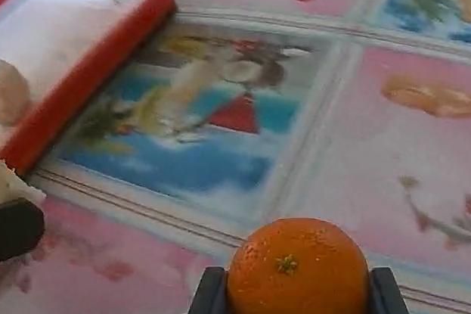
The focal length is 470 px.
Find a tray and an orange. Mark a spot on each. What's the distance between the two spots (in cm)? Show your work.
Tray: at (67, 24), depth ≈ 32.0 cm
Orange: at (298, 277), depth ≈ 10.4 cm
Difference across the image ≈ 21.9 cm
Depth difference = 32.0 − 10.4 = 21.6 cm
Distance = √(difference across the image² + depth difference²) = √(21.9² + 21.6²) = 30.8 cm
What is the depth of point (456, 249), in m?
0.181
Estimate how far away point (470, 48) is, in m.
0.255
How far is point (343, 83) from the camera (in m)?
0.246
